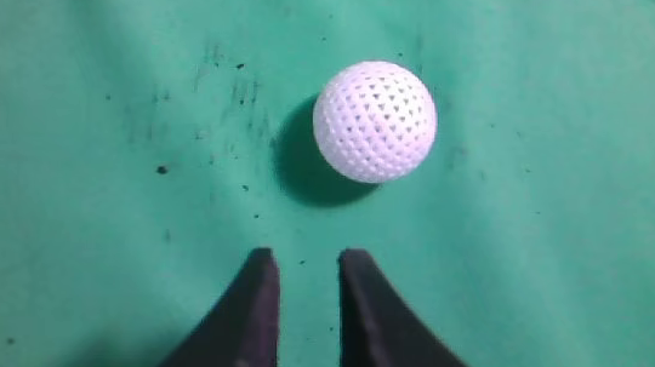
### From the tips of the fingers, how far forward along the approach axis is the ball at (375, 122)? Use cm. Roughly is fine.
7 centimeters

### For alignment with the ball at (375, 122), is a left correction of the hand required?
no

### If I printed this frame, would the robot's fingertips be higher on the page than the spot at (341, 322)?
yes

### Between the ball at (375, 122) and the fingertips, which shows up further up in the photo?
the ball at (375, 122)

